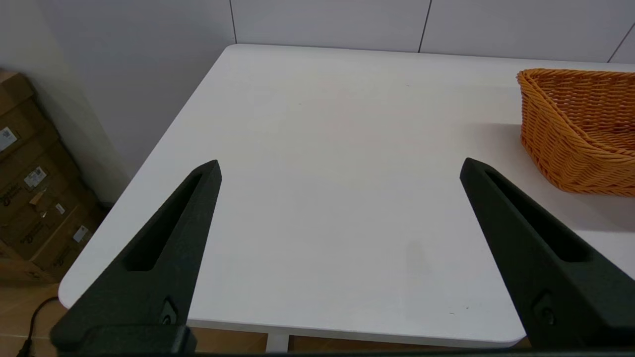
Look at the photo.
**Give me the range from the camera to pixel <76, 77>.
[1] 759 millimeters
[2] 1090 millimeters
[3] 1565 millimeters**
[1]

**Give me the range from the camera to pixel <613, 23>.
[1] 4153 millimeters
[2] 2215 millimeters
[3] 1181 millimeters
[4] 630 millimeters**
[4]

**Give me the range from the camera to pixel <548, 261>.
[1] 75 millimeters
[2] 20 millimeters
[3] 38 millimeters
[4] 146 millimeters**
[1]

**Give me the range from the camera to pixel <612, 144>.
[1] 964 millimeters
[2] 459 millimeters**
[2]

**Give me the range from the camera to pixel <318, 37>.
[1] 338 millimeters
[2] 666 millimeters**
[2]

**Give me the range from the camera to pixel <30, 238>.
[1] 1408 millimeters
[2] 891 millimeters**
[2]

